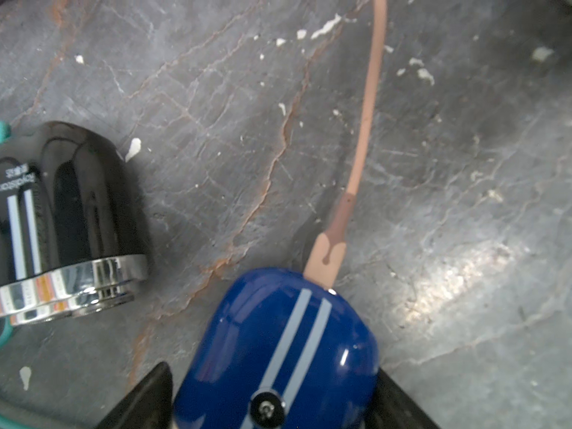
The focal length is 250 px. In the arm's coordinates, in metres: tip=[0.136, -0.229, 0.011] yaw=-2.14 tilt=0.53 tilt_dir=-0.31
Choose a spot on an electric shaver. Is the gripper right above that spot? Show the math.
Electric shaver: pixel (279, 335)
Spot straight below the gripper: (266, 370)
Error right in the image ≈ 0.008 m
Error up in the image ≈ 0.019 m
Image right, in the arm's axes = (cos(yaw), sin(yaw)) = (cos(-2.14), sin(-2.14)) = (-0.539, -0.842)
Image up, in the arm's axes = (-sin(yaw), cos(yaw)) = (0.842, -0.539)
Move = error right × image right + error up × image up = 0.008 × (-0.539, -0.842) + 0.019 × (0.842, -0.539) = (0.012, -0.017) m
Goal = tip + move = (0.136, -0.229) + (0.012, -0.017) = (0.148, -0.246) m
Length of the move = √(0.012² + (-0.017)²) = 0.021 m
Lined up (within 0.02 m)? 0.021 ≥ 0.02, so no
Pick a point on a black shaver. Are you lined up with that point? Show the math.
Black shaver: pixel (65, 218)
Spot straight below the gripper: (266, 370)
Error right in the image ≈ -0.067 m
Error up in the image ≈ 0.053 m
Image right, in the arm's axes = (cos(yaw), sin(yaw)) = (cos(-2.14), sin(-2.14)) = (-0.539, -0.842)
Image up, in the arm's axes = (-sin(yaw), cos(yaw)) = (0.842, -0.539)
Move = error right × image right + error up × image up = -0.067 × (-0.539, -0.842) + 0.053 × (0.842, -0.539) = (0.081, 0.028) m
Goal = tip + move = (0.136, -0.229) + (0.081, 0.028) = (0.217, -0.201) m
Length of the move = √(0.081² + 0.028²) = 0.086 m
Lined up (within 0.02 m)? 0.086 ≥ 0.02, so no
